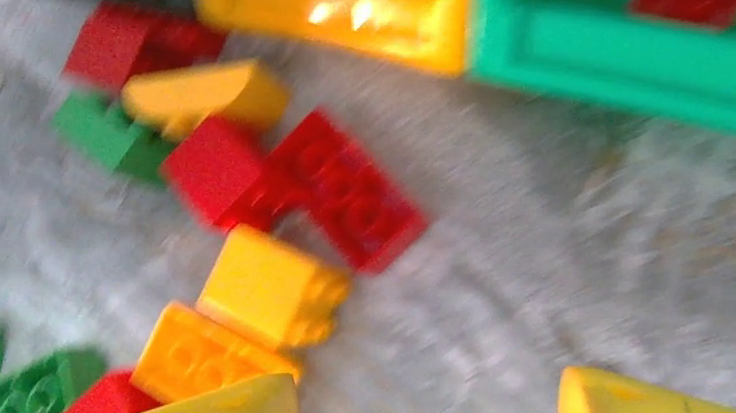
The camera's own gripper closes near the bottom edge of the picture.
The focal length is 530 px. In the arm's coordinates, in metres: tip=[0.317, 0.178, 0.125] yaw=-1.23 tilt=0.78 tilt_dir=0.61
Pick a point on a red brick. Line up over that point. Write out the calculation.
Red brick: at (343, 191)
Going straight down, the gripper lands at: (502, 375)
Error right in the picture ≈ -0.054 m
Error up in the picture ≈ 0.069 m
Picture right, in the arm's axes = (cos(yaw), sin(yaw)) = (cos(-1.23), sin(-1.23)) = (0.334, -0.942)
Picture up, in the arm's axes = (-sin(yaw), cos(yaw)) = (0.942, 0.334)
Move = error right × picture right + error up × picture up = -0.054 × (0.334, -0.942) + 0.069 × (0.942, 0.334) = (0.047, 0.074) m
New position = tip + move = (0.317, 0.178) + (0.047, 0.074) = (0.364, 0.252) m
Length of the move = √(0.047² + 0.074²) = 0.088 m
Already lined up (within 0.02 m)? 0.088 ≥ 0.02, so no
